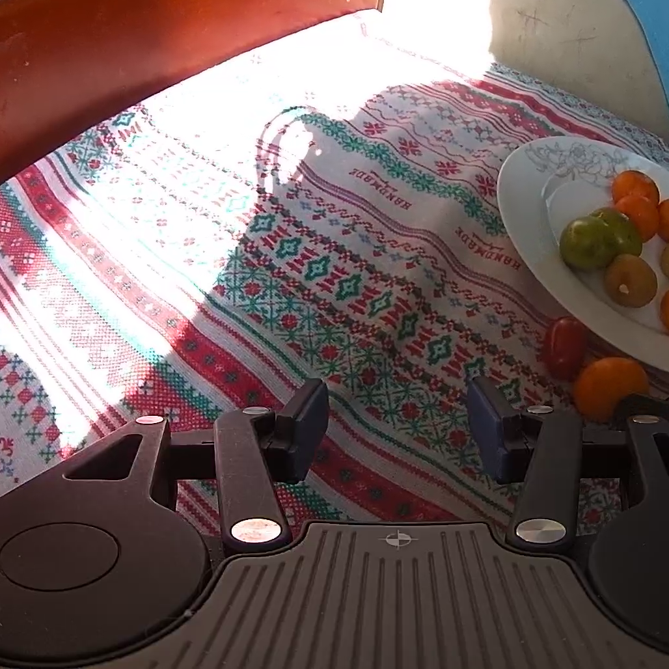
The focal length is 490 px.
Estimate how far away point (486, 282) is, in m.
0.236
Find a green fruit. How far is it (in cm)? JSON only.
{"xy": [588, 241], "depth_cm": 23.1}
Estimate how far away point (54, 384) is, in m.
0.155
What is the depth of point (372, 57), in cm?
36.9
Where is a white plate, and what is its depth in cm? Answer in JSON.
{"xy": [552, 182], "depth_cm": 29.7}
